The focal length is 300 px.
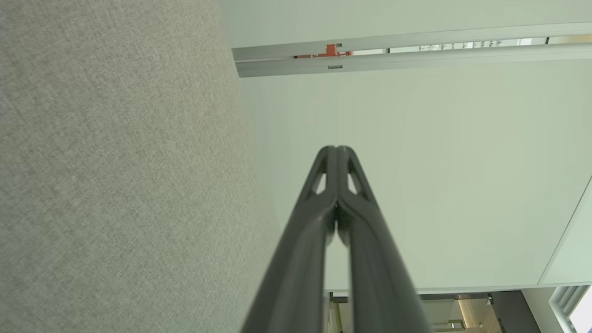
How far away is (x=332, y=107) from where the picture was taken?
2.513 feet

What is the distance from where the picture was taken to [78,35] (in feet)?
0.56

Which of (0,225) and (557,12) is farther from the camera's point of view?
(557,12)

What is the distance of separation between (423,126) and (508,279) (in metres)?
0.78

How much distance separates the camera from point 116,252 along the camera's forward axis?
204 millimetres

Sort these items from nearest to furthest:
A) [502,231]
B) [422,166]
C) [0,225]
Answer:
[0,225], [422,166], [502,231]

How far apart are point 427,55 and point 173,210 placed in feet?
2.10

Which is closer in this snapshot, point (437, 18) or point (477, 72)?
point (437, 18)

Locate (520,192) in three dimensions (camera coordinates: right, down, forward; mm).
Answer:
(675, 82, 843)

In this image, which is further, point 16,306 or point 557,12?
point 557,12

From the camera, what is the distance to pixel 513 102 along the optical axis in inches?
27.00

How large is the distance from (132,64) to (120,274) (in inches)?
5.52

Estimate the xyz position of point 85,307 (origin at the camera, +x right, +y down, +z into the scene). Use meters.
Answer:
(-0.119, 0.080, 0.185)

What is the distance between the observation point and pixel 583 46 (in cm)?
57.1

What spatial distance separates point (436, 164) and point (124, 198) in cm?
80.5

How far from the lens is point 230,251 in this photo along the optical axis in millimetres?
363

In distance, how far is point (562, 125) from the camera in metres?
0.70

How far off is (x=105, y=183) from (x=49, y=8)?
10.0 cm

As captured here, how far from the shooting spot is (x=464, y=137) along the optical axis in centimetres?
76.5

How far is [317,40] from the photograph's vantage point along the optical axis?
671 mm

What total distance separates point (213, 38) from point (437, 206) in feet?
2.77

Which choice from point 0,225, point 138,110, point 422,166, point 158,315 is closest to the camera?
point 0,225

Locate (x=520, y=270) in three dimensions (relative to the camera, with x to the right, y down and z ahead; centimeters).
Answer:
(82.6, 38.8, 104.6)
